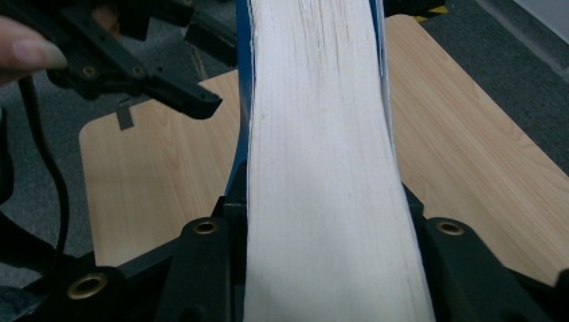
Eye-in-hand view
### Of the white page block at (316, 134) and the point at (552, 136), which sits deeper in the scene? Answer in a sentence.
It's the point at (552, 136).

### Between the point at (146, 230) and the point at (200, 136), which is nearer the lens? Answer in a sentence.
The point at (146, 230) is nearer the lens.

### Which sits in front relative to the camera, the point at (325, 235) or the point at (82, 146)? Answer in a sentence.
The point at (325, 235) is nearer.

